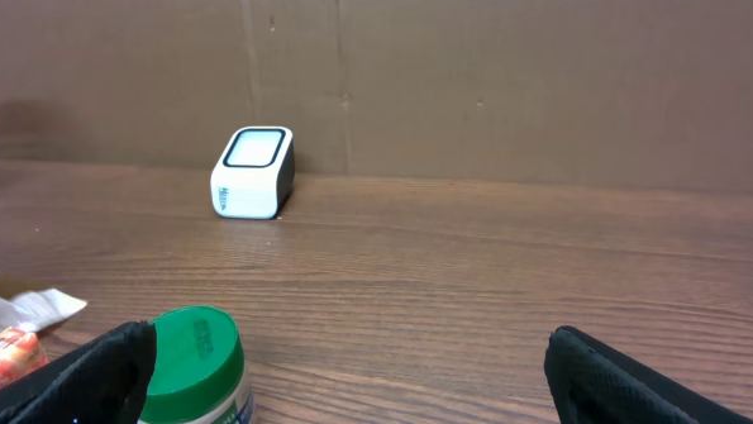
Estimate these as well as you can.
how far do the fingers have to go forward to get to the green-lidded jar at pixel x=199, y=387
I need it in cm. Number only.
7.9

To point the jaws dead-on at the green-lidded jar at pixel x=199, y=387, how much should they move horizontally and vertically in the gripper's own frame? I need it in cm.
left 8.0 and down 10.9

